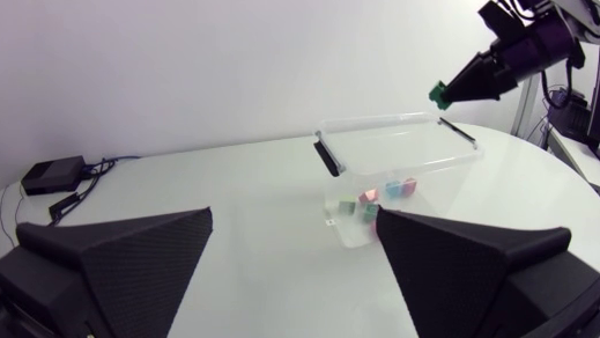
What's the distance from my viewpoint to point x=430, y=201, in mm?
Along the camera's viewing axis, point x=430, y=201 is 441 millimetres out.

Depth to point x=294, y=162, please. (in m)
In this image, the depth of point x=294, y=162 is roughly 0.695 metres.

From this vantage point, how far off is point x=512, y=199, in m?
The z-distance from the camera to point x=512, y=199 is 0.526 metres.

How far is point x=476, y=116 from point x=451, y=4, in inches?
The actual distance between point x=476, y=116 and point x=451, y=4 is close to 22.4 inches.

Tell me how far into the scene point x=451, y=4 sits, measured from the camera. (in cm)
Along the camera's viewing axis, point x=451, y=4 is 69.8 centimetres out.

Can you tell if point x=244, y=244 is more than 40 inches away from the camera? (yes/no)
no

